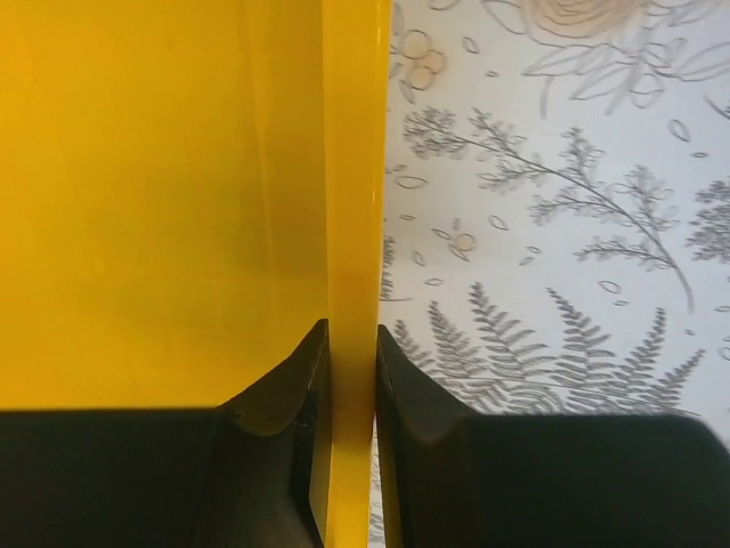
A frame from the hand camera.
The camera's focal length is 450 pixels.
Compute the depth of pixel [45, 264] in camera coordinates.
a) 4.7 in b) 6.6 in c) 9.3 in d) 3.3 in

b)

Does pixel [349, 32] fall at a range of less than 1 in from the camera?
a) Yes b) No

b)

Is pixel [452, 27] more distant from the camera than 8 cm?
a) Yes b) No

a)

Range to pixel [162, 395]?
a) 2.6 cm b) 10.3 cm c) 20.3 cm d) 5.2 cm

c)

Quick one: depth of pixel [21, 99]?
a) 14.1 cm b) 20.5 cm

a)

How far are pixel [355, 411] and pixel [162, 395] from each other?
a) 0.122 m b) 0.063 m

a)

